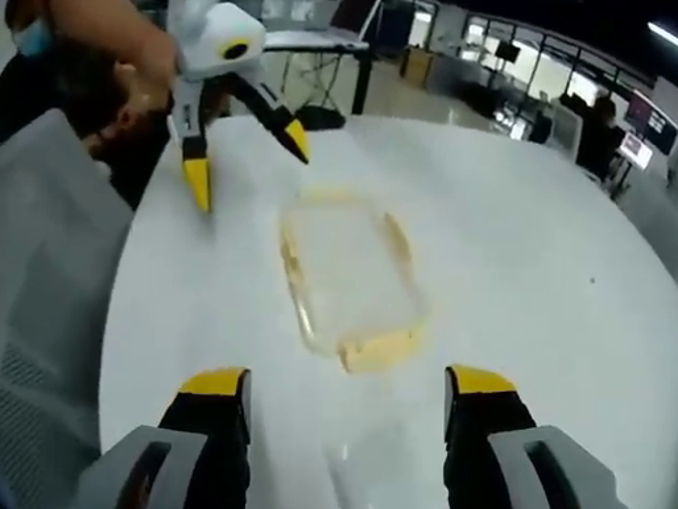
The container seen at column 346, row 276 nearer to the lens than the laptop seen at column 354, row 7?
yes

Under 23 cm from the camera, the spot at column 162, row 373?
yes

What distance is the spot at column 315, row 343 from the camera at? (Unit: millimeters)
204 mm

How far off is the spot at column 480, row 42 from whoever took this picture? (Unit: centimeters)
360.7 cm

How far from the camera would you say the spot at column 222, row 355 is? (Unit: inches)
7.3 in

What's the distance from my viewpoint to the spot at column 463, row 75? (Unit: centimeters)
383.3 cm

